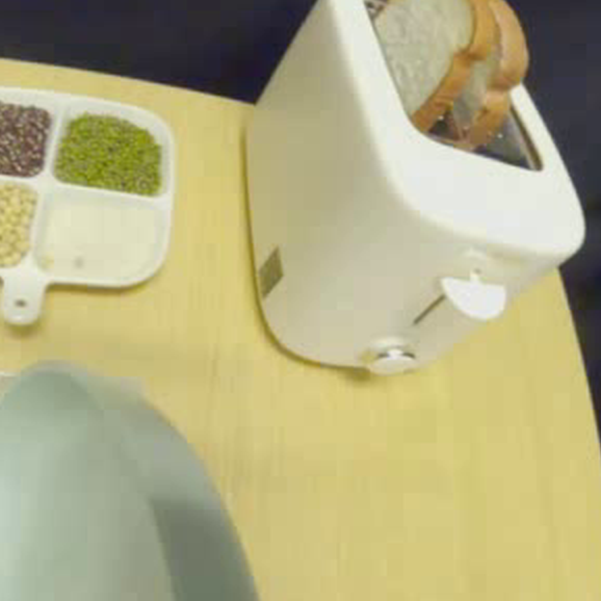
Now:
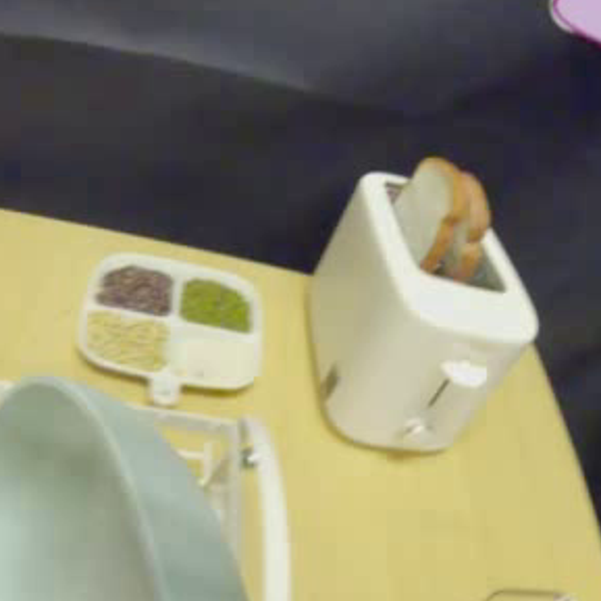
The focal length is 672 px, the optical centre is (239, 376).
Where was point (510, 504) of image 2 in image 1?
[498, 434]
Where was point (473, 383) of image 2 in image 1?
[485, 310]
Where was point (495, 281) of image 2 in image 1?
[526, 154]
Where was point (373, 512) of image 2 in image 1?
[321, 460]
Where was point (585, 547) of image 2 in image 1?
[581, 490]
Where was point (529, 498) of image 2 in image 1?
[521, 424]
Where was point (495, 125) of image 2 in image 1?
out of view
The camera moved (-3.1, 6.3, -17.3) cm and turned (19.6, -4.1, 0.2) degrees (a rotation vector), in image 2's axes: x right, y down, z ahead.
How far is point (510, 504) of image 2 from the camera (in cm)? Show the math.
Same point in image 1: (498, 434)
Lens distortion: too large to triangulate
Estimated depth ≈ 58.5 cm
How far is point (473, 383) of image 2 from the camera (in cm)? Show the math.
Same point in image 1: (485, 310)
Lens distortion: too large to triangulate
Estimated depth ≈ 50.4 cm
